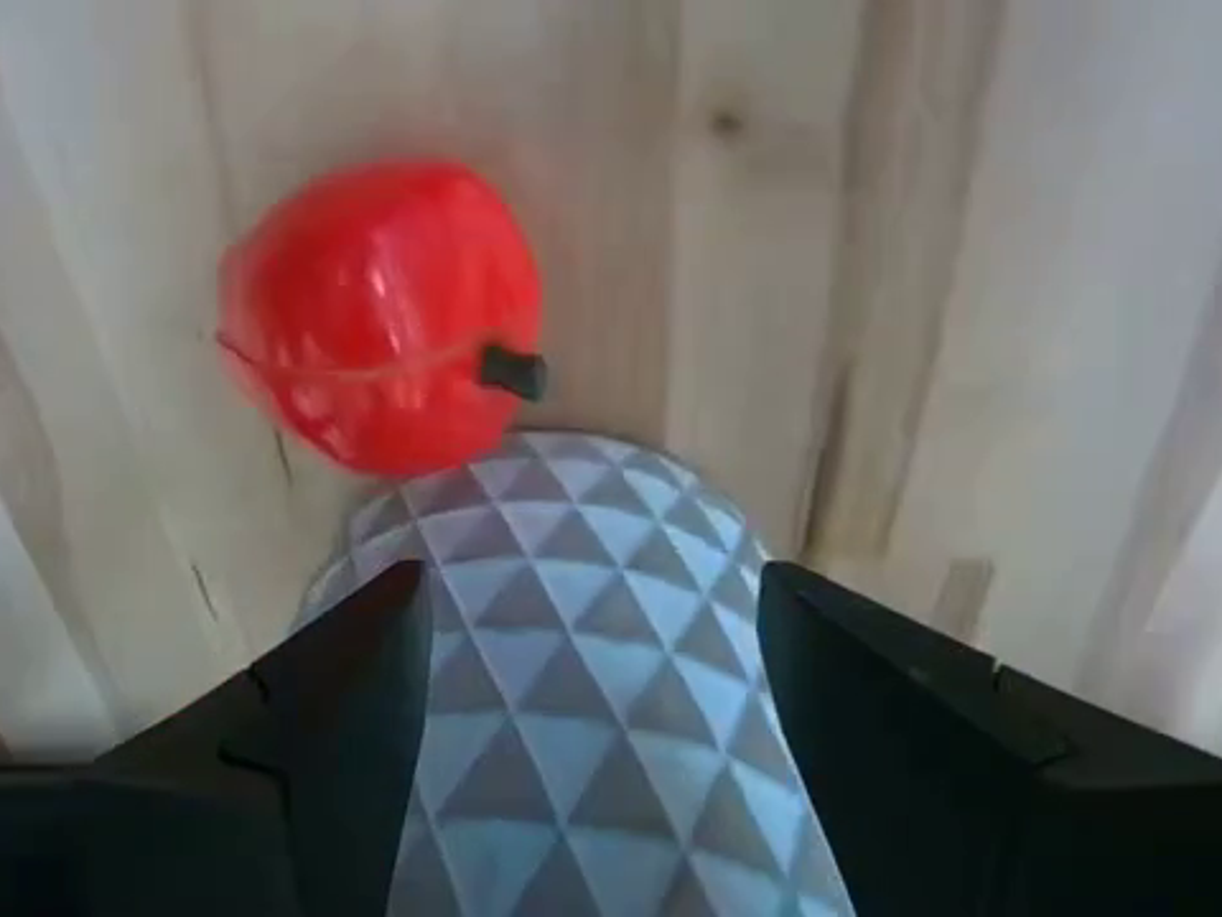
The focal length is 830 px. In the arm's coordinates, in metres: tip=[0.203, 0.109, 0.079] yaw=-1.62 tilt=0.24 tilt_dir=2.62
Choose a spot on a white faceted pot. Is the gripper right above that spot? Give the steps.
White faceted pot: at (584, 676)
Where the gripper would land: (633, 323)
Offset right in the picture ≈ -0.005 m
Offset up in the picture ≈ -0.024 m
Picture right, in the arm's axes = (cos(yaw), sin(yaw)) = (cos(-1.62), sin(-1.62)) = (-0.049, -0.999)
Picture up, in the arm's axes = (-sin(yaw), cos(yaw)) = (0.999, -0.049)
Move = offset right * picture right + offset up * picture up = -0.005 * (-0.049, -0.999) + (-0.024) * (0.999, -0.049) = (-0.024, 0.006) m
Goal = tip + move = (0.203, 0.109) + (-0.024, 0.006) = (0.179, 0.115) m
Distance to move = sqrt((-0.024)^2 + 0.006^2) = 0.025 m
Lined up (within 0.02 m)? 0.025 >= 0.02, so no
